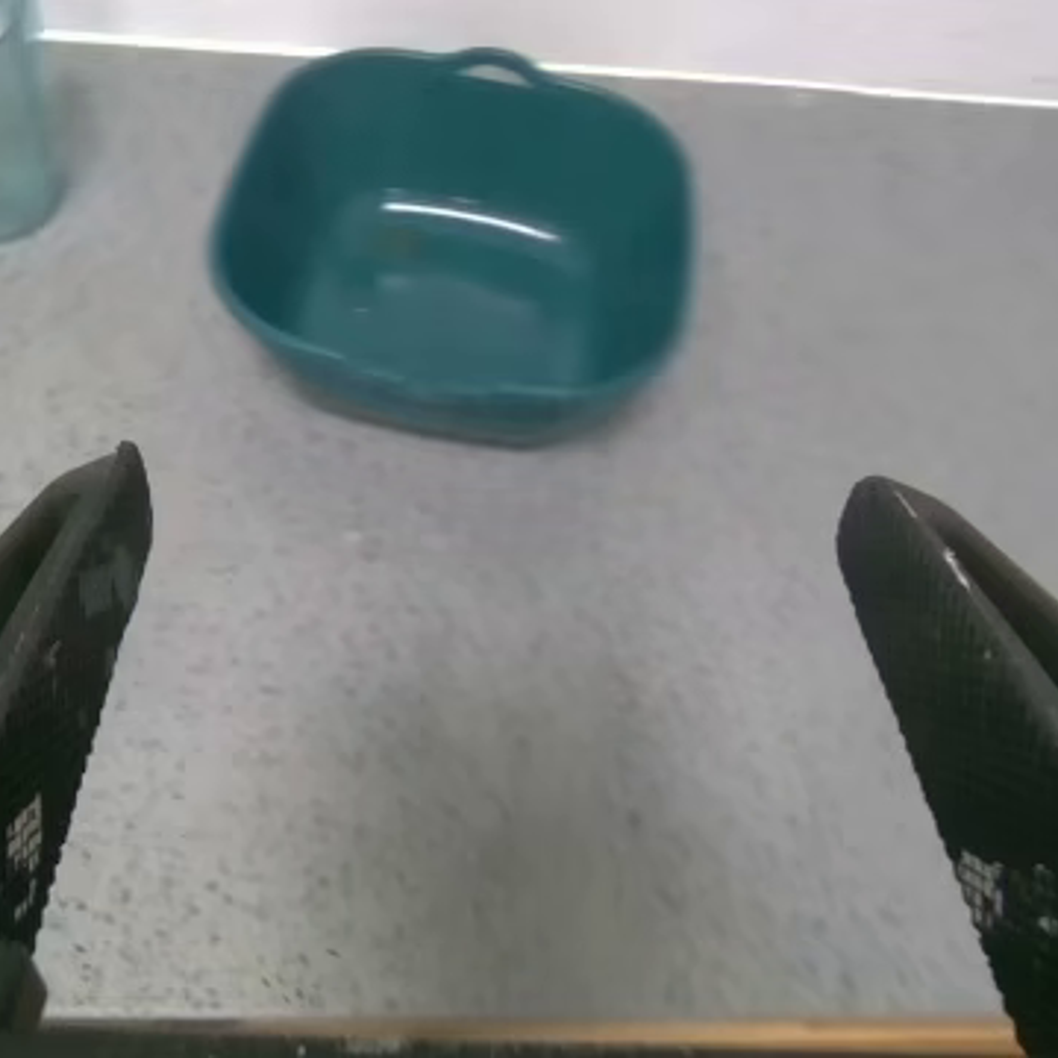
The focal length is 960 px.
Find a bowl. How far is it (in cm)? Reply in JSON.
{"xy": [451, 236], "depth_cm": 52.8}
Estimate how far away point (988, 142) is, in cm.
61.7
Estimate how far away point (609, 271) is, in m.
0.50
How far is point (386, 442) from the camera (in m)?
0.46
